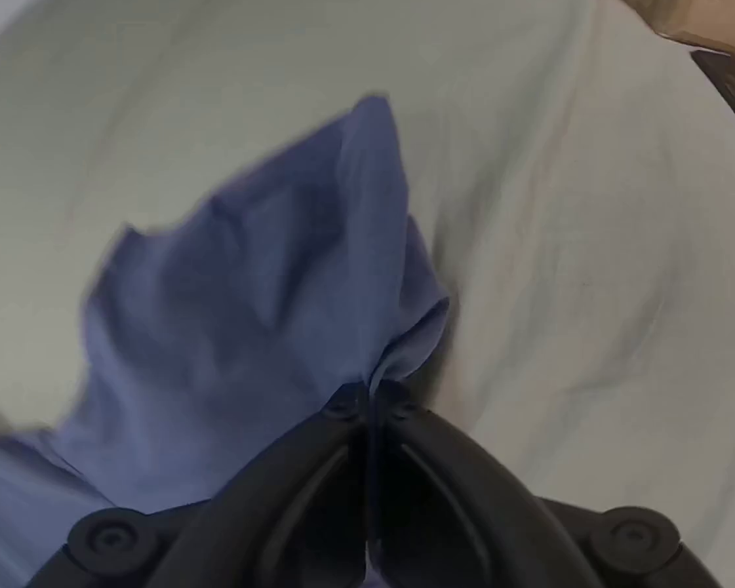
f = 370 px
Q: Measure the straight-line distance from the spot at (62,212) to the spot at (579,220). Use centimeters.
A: Close to 29.7 cm.
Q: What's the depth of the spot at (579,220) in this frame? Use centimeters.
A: Somewhere near 14.5 cm.
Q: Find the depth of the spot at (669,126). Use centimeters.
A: Its depth is about 15.2 cm.
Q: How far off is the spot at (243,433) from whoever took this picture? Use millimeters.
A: Roughly 138 mm from the viewpoint.
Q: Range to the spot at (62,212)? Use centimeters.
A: The spot at (62,212) sits about 18.6 cm away.
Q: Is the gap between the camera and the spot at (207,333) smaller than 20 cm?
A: Yes
